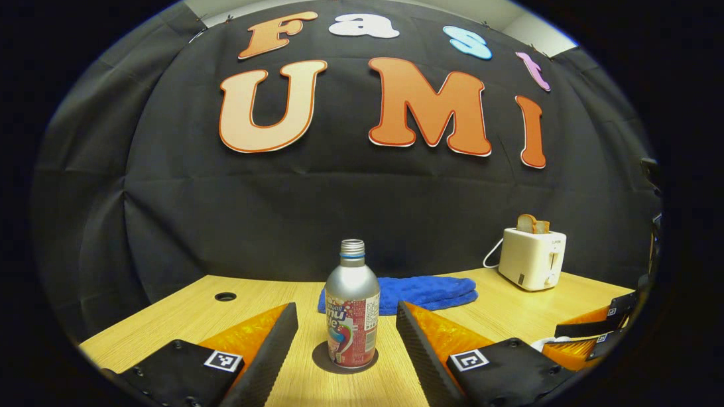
<question>What distance is pixel (374,225) from the camera at in cm?</question>
<answer>I'd estimate 50.3 cm.</answer>
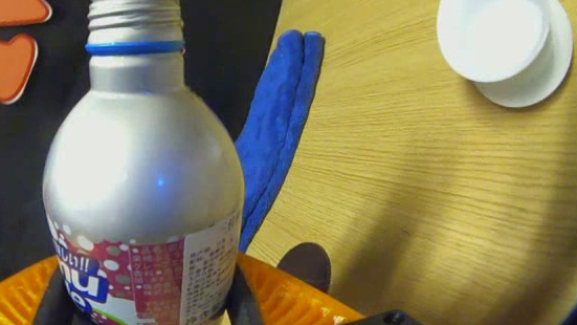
<question>What distance is pixel (105,166) from the camera at in cm?</question>
<answer>I'd estimate 7.2 cm.</answer>
